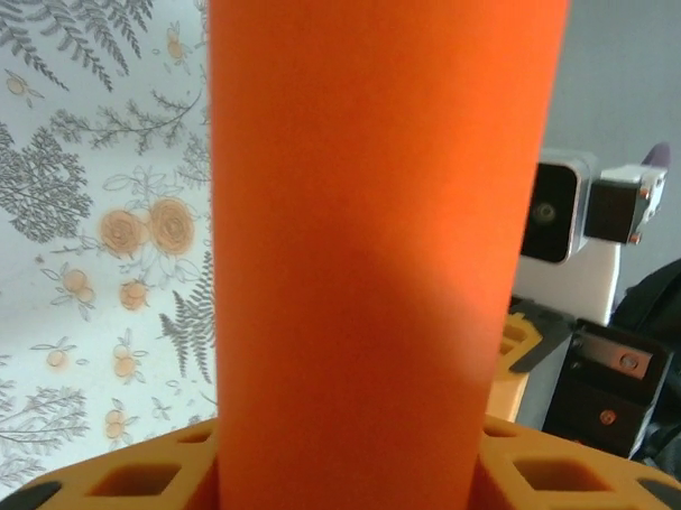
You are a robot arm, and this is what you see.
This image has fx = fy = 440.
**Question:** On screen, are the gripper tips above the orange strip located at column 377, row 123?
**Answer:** no

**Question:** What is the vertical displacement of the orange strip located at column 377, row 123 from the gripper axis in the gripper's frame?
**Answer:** up: 6.6 cm

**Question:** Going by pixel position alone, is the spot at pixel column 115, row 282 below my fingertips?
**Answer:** no

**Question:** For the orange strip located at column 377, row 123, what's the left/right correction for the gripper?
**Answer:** right: 0.3 cm

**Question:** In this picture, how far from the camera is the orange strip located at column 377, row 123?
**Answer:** around 4.6 cm

